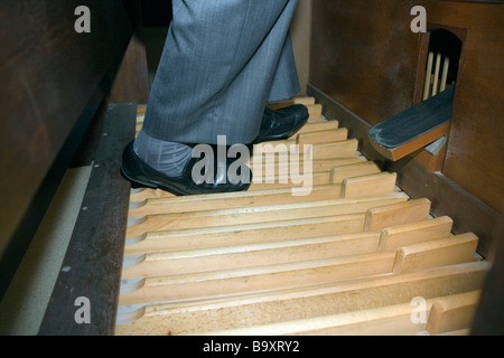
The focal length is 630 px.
How far does the camera sit from the wooden slat @ (298, 302)? Approx. 104 centimetres.
Going by actual dimensions, which is the bigger object here, the wooden slat @ (298, 302) or the black leather shoe @ (180, 181)? The wooden slat.
How long would a straight line from the black leather shoe @ (180, 181) to the sock @ (162, 153) be? Approx. 7 centimetres.
